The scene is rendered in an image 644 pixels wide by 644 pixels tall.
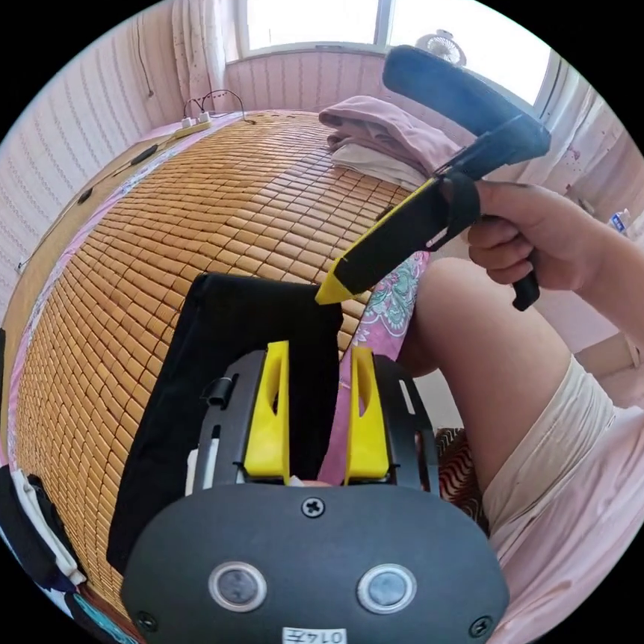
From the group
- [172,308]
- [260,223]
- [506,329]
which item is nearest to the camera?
[506,329]

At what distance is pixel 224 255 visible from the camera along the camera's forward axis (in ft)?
1.128

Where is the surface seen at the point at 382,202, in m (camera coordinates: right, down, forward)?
(0.133, -0.265, 0.418)

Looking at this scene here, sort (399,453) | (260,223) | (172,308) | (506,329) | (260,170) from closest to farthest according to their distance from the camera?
(399,453), (506,329), (172,308), (260,223), (260,170)

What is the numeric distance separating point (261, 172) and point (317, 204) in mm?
226

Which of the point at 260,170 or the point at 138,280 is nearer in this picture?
the point at 138,280

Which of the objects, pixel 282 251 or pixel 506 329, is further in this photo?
pixel 282 251

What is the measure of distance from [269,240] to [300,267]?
88 mm

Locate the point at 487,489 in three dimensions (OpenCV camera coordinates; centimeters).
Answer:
(25.2, 24.3, 18.9)

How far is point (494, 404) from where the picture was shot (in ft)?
0.689

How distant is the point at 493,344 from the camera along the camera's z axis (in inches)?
8.97

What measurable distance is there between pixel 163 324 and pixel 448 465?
1.985ft

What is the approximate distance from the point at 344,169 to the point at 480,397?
0.579 m

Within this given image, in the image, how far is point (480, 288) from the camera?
0.864ft

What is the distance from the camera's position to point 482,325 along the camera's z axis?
0.246 m

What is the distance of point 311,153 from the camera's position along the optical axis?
514 millimetres

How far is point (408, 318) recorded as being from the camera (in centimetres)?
35.2

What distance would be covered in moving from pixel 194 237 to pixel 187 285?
0.403 ft

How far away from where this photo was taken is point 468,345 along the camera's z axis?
26.0cm

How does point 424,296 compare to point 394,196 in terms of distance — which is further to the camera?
point 394,196

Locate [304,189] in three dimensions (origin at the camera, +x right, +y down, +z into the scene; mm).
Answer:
(-39, -303, 430)

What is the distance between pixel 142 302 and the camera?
1.030 ft

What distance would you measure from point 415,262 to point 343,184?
255mm
